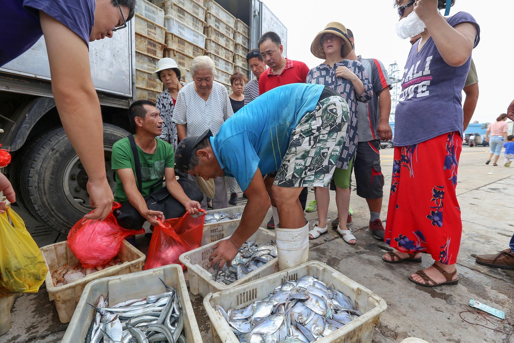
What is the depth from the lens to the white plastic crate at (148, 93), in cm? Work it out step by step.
Opposite edges: (135, 86), (161, 92)
True size across the view ≈ 37.3 cm
Size in pixels = √((161 - 135)² + (92 - 86)²) = 27 px
Focal length ≈ 250 px
Depth = focal length × true size / size in pixels = 250 × 37.3 / 27 = 345.4 cm
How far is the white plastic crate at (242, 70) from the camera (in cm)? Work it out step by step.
Opposite edges: (233, 67), (249, 74)
True size across the view ≈ 37.3 cm
Size in pixels = √((249 - 233)² + (74 - 67)²) = 17 px
Depth = focal length × true size / size in pixels = 250 × 37.3 / 17 = 548.5 cm
